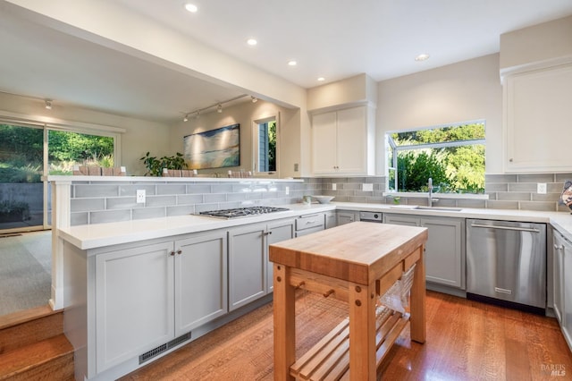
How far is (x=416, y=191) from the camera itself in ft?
12.3

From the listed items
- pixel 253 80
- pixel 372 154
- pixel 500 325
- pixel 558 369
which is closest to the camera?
pixel 558 369

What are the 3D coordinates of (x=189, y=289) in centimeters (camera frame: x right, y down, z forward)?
(-71, 73, 200)

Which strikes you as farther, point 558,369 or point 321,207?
point 321,207

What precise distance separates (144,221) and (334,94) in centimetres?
293

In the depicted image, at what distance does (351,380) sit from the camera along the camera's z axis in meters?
1.22

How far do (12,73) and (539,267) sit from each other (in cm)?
680

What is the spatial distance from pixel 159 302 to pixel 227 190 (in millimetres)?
1429

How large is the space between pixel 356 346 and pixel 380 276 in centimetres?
32

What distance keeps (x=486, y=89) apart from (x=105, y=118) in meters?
7.25

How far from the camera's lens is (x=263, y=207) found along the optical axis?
3270 millimetres

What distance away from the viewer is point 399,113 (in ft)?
12.3

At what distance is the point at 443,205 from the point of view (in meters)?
3.45

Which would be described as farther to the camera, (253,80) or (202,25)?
(253,80)

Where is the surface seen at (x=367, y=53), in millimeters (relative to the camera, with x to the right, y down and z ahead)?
(918, -1540, 3035)

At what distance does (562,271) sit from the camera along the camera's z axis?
1961mm

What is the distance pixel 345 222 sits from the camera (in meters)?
3.60

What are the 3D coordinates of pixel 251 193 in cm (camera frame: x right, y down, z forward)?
(-42, 4, 333)

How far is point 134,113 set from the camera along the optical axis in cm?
629

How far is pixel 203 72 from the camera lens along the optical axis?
2703 millimetres

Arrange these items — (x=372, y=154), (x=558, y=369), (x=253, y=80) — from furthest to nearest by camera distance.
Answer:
(x=372, y=154) → (x=253, y=80) → (x=558, y=369)

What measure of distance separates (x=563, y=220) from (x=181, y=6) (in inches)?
137

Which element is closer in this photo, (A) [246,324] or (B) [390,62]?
(A) [246,324]
